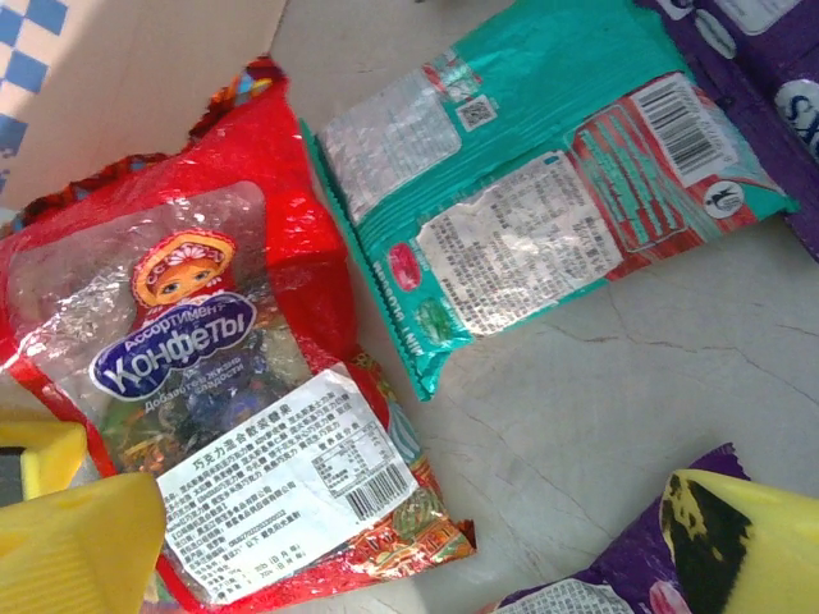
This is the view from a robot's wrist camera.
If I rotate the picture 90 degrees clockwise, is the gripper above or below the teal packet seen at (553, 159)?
above
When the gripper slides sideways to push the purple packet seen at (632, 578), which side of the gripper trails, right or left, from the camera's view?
left
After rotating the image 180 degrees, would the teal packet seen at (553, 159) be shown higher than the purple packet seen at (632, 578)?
no
